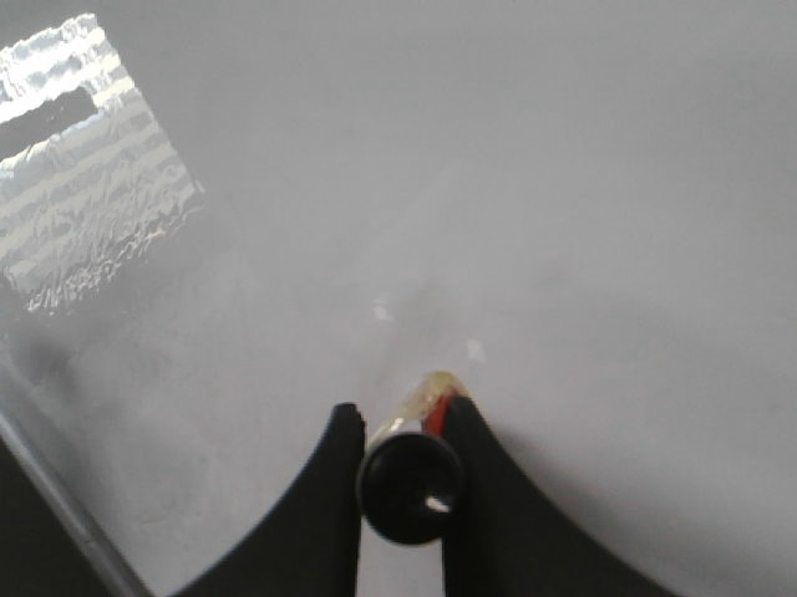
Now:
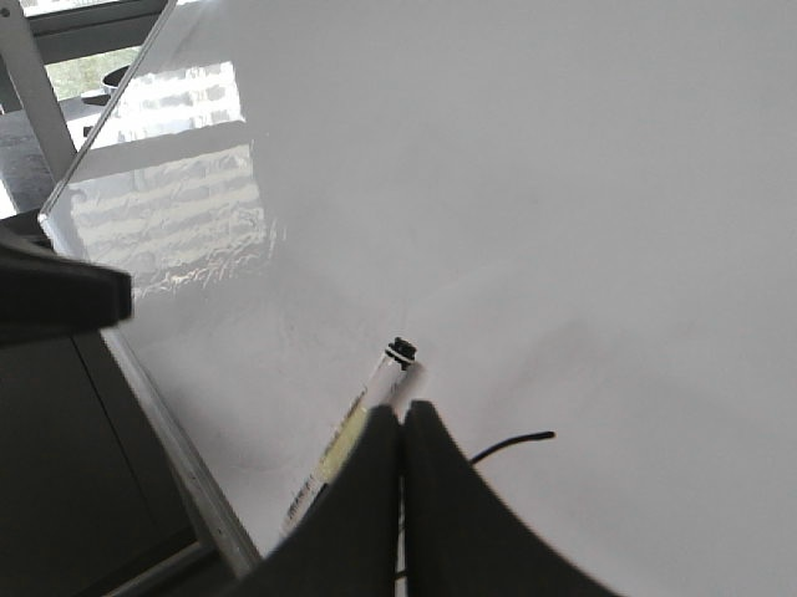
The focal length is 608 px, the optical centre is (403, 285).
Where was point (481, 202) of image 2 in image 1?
[275, 141]
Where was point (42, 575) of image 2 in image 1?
out of view
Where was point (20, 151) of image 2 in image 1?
out of view
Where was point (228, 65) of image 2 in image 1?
out of view
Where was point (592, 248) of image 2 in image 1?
[406, 178]
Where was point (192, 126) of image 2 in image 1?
out of view
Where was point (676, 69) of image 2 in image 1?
out of view
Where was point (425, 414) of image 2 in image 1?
on the gripper
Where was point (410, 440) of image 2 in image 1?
on the gripper
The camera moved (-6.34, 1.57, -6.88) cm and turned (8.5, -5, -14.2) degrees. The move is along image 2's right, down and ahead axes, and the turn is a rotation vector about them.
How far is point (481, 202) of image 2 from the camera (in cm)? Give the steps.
Match in image 1: (275, 141)
Lens distortion: small
With the camera's turn undone = (275, 141) rotated by (-8.5, 5, 14.2) degrees = (358, 215)
Disparity in x = 358 - 481 = -123 px
Pixels from centre = 358 - 403 = -45 px
Depth = (focal length × move right - pixels from centre × move ahead) / disparity = (608 × (-6.34) - (-45) × (-6.88)) / (-123) = (-3854.72 - 309.6) / (-123) = -4164.32 / (-123) = 33.9 cm
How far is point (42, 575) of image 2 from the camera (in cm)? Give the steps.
Match in image 1: out of view, so can't triangulate
Depth ≈ 116.2 cm
